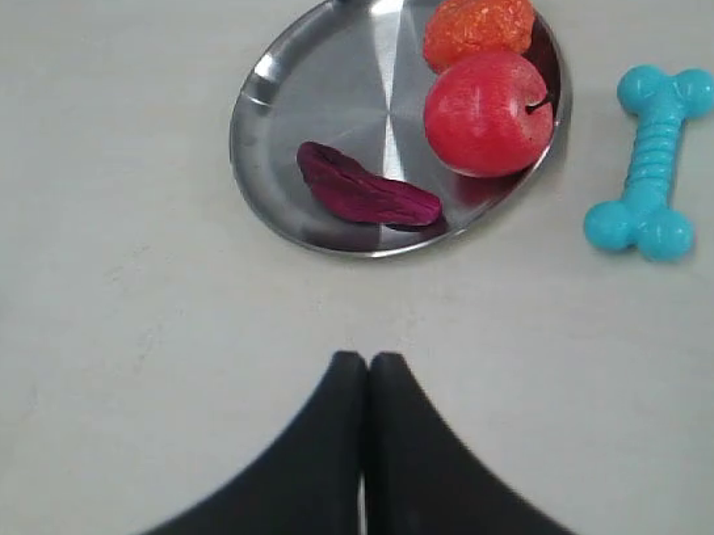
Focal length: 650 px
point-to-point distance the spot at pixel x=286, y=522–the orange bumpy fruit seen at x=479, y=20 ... 41.8 centimetres
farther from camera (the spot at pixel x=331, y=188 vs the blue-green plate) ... no blue-green plate in view
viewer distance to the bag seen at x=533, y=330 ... no bag in this image
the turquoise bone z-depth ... 39.4 centimetres
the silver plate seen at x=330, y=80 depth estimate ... 52.7 centimetres
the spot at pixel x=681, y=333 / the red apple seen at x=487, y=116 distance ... 16.6 centimetres
